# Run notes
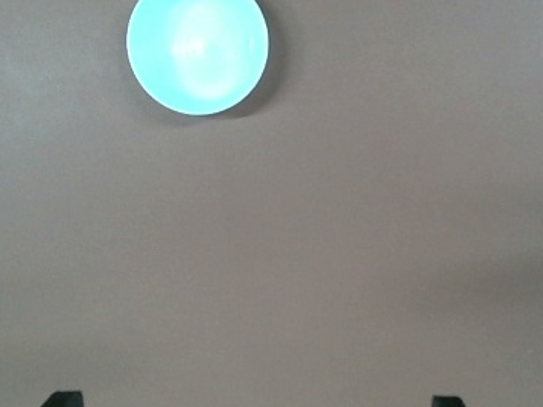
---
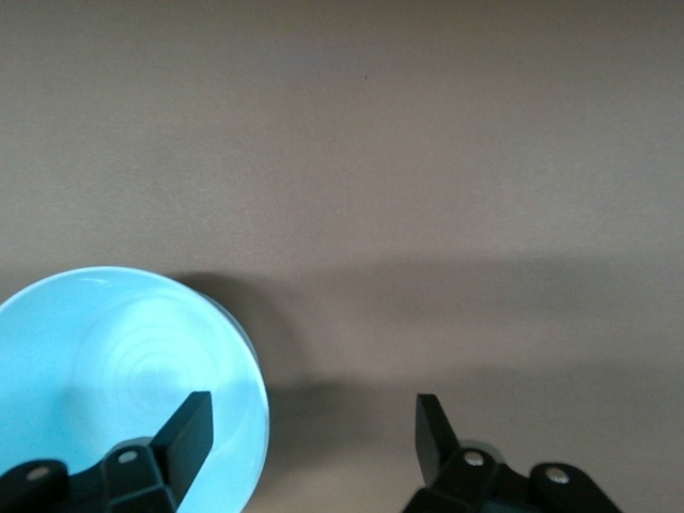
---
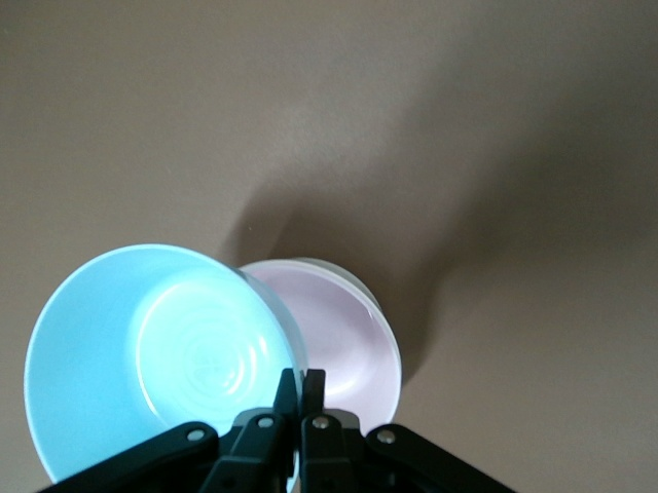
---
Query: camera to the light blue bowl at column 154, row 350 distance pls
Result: 7.1 inches
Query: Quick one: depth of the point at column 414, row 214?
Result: 9.0 inches
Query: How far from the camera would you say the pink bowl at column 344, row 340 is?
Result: 9.2 inches
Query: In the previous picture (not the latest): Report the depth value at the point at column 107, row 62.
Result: 7.7 inches
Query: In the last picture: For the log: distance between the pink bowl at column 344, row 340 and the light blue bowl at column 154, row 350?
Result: 4.1 inches
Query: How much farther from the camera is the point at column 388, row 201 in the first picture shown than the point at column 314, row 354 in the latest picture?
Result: 12.4 inches
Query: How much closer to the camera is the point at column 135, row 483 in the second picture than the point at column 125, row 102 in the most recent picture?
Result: 5.8 inches
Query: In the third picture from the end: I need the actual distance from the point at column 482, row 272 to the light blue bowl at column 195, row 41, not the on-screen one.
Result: 13.7 inches
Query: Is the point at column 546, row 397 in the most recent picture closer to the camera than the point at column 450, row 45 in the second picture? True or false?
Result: False
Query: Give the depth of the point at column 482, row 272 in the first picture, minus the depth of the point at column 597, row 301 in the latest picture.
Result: 13.4 inches
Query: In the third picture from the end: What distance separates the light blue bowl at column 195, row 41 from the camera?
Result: 20.9 inches
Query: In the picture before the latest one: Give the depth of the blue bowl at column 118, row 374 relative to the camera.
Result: 7.5 inches
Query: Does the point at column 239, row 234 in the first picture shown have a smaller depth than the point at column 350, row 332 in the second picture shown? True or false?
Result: False
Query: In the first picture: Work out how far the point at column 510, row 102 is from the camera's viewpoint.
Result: 21.0 inches
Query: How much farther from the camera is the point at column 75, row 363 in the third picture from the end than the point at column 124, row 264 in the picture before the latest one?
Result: 16.1 inches
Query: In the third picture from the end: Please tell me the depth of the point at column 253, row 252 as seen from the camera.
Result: 22.6 inches
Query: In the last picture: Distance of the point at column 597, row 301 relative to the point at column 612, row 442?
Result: 3.4 inches
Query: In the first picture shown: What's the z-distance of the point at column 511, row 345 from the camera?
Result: 22.6 inches
